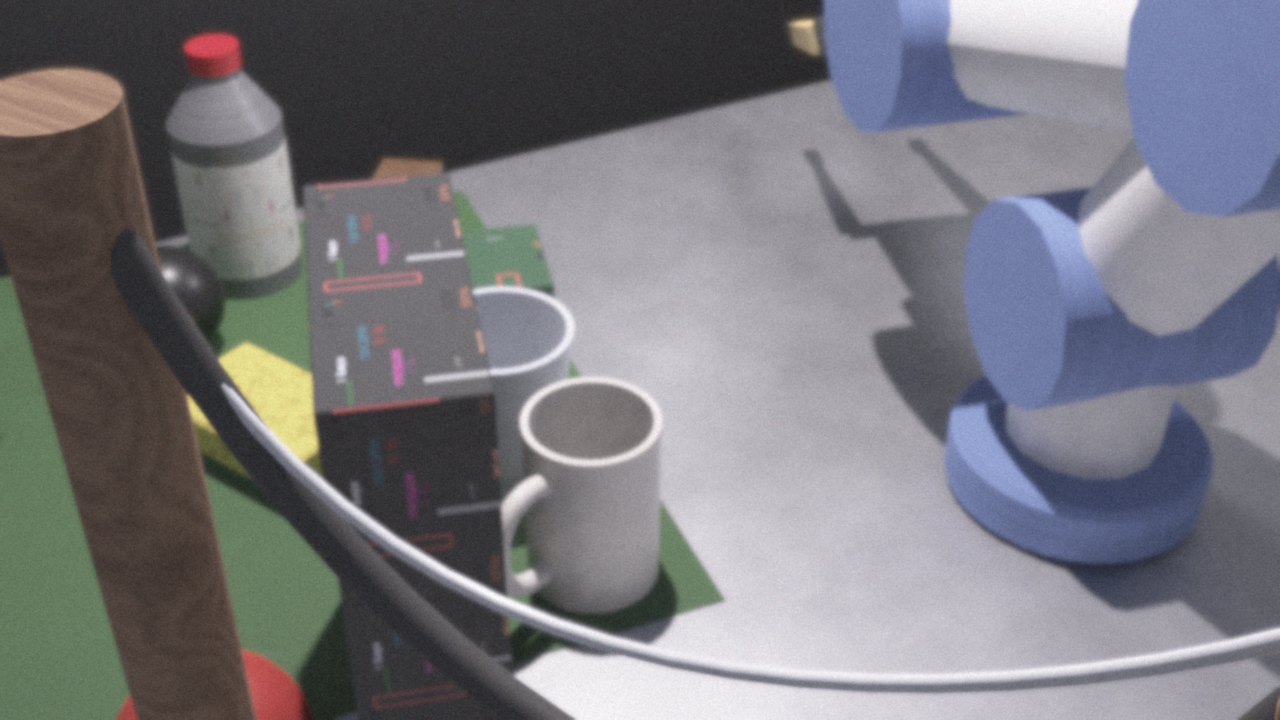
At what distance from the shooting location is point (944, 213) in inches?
40.65

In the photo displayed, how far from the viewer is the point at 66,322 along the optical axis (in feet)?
0.948

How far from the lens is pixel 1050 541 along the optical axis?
743 millimetres

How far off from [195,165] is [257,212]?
1.82 inches

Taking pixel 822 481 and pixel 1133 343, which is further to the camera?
pixel 822 481

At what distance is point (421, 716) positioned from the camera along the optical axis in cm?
58.1

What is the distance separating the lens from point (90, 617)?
71.2 centimetres

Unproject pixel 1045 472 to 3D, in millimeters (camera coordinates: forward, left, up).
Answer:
(753, -206, -57)

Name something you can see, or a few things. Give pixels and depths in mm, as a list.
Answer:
- mug [588,501]: 675 mm

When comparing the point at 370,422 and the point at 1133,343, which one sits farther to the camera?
the point at 1133,343

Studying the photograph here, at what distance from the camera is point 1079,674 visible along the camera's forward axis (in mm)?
219

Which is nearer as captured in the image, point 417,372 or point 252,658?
point 417,372

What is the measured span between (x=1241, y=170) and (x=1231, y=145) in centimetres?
1.0

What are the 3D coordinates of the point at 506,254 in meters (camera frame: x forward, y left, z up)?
(0.926, 0.083, 0.066)

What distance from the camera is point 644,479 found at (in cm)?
68.3

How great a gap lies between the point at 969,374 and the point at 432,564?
63.6 cm

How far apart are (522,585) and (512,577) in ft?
0.038

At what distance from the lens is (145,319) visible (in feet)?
0.948
